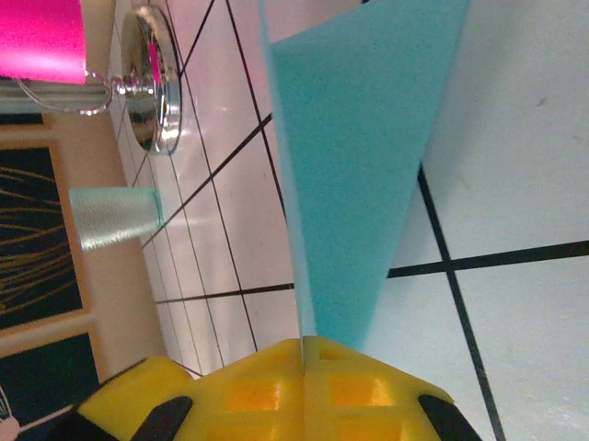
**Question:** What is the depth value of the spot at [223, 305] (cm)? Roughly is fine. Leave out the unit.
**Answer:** 34

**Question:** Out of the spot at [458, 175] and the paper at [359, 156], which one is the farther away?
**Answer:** paper at [359, 156]

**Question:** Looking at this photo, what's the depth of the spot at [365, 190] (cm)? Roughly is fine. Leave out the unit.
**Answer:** 16

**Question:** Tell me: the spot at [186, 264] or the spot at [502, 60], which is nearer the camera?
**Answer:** spot at [502, 60]

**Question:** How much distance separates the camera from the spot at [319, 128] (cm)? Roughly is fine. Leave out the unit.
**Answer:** 17

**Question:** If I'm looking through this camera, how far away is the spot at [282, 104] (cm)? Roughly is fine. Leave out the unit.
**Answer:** 19

